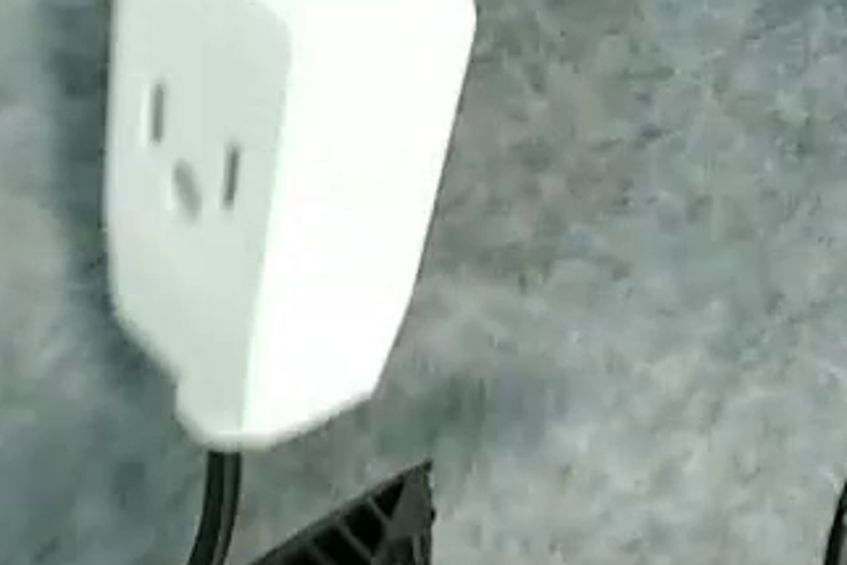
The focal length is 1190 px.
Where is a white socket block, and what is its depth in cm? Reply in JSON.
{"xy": [274, 153], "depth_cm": 10.6}
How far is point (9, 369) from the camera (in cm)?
14.4
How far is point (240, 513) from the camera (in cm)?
16.0
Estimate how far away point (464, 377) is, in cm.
15.3
